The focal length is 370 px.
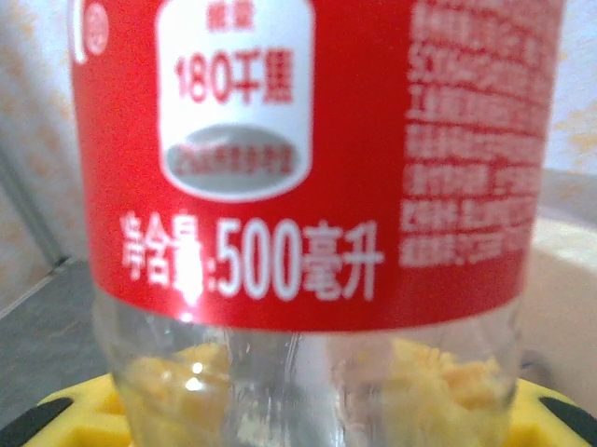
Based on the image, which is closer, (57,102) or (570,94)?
(570,94)

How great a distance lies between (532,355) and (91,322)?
2.208ft

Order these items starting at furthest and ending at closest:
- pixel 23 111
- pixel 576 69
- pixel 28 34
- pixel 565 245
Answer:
pixel 23 111 > pixel 28 34 > pixel 576 69 > pixel 565 245

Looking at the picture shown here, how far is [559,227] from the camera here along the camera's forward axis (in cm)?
29.9

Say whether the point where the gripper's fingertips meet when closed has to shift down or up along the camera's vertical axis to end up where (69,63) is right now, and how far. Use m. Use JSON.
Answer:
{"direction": "up", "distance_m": 0.268}

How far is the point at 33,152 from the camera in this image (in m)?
0.682

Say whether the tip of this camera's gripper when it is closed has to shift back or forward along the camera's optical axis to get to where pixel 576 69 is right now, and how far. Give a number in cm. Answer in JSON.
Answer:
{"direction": "forward", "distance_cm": 22.9}

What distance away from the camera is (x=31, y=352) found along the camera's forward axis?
1.982 feet

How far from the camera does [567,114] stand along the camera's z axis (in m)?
0.343

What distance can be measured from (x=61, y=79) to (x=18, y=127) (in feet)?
0.599

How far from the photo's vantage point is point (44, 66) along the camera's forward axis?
55.5 cm

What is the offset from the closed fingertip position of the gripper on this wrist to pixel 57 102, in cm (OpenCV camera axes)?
(-39.9, -22.7, 49.4)

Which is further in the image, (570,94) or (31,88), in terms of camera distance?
(31,88)

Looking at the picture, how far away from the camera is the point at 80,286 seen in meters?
0.731

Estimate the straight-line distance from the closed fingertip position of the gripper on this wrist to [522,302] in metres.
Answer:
0.328

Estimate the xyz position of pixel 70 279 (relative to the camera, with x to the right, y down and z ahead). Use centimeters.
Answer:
(-48.2, 12.4, 75.0)

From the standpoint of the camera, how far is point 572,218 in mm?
393

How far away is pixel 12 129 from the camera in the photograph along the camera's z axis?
666 mm

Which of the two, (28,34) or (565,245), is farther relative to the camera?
(28,34)

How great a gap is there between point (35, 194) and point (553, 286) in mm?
903

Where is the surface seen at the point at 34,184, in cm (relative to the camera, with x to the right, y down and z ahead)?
(-55.0, -7.3, 74.0)

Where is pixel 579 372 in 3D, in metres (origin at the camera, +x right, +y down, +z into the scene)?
(0.253, 0.139, 0.330)

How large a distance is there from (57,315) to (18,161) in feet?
1.037

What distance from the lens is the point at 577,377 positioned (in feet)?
1.091

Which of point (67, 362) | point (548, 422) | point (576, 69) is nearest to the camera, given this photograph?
point (548, 422)

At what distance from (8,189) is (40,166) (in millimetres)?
98

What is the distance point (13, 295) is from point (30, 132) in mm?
369
